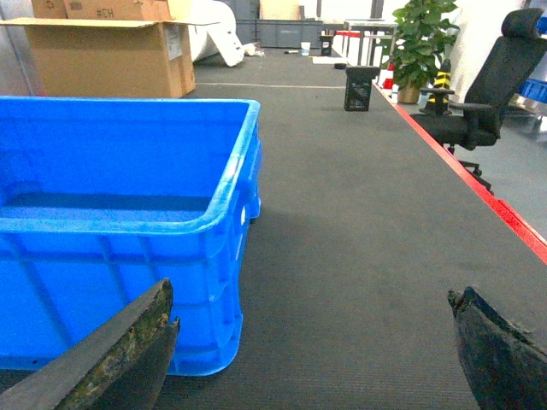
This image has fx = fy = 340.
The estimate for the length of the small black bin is 0.13 metres.
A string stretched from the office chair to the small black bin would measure 1.50 metres.
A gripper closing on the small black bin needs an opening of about 0.08 metres.
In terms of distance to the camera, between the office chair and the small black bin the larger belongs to the office chair.
